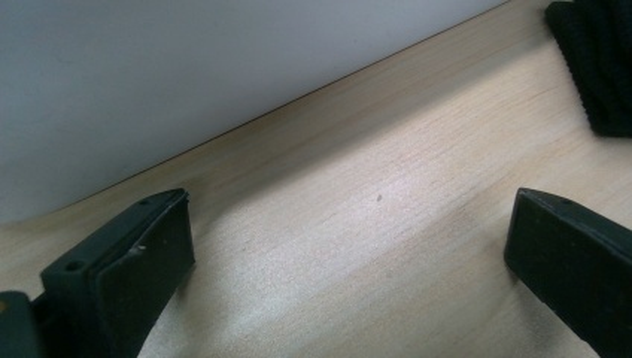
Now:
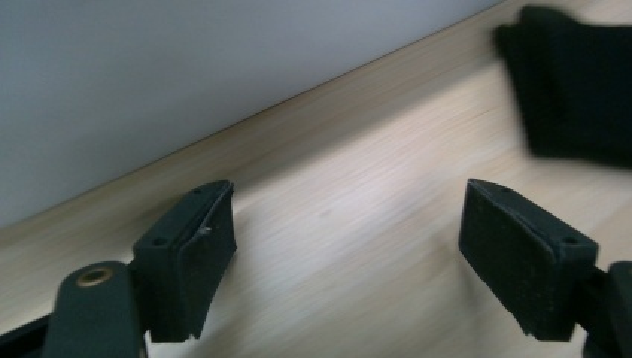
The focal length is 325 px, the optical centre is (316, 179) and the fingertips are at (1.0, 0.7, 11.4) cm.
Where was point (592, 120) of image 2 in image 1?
out of view
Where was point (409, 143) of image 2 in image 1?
[461, 126]
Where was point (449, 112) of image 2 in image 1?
[505, 92]
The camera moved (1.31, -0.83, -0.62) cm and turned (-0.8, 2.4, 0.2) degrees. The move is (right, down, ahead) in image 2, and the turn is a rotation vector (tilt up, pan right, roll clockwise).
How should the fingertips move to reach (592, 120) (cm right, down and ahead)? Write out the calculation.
In image 1: out of view, so can't triangulate
Depth ≈ 13.1 cm
Right of the camera ≈ 11.3 cm
Down from the camera ≈ -2.4 cm
Offset = (right, down, depth) - fingertips = (11.3, -2.4, 13.1) - (1.0, 0.7, 11.4) = (10.3, -3.1, 1.7) cm
If I closed now, would that point be between the fingertips? no
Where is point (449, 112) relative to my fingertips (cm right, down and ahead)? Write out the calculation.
In image 1: (505, 92)
Lens distortion: small
Corrected for the turn = (505, 92) rotated by (0.8, -2.4, -0.2) degrees = (488, 89)
Parallax in x = 488 - 449 = 39 px
Pixels from centre = 488 - 316 = 172 px
Depth = (focal length · move right - pixels from centre · move ahead) / parallax = (325 · 1.31 - 172 · (-0.62)) / 39 = (425.75 - (-106.64)) / 39 = 532.39 / 39 = 13.7 cm
Right of the camera = (x - centre x) · depth / focal length = (449 - 316) · 13.7 / 325 = 5.6 cm
Down from the camera = (y - centre y) · depth / focal length = (112 - 179) · 13.7 / 325 = -2.8 cm
Offset = (right, down, depth) - fingertips = (5.6, -2.8, 13.7) - (1.0, 0.7, 11.4) = (4.6, -3.5, 2.3) cm
If I closed now, would that point be between the fingertips? no
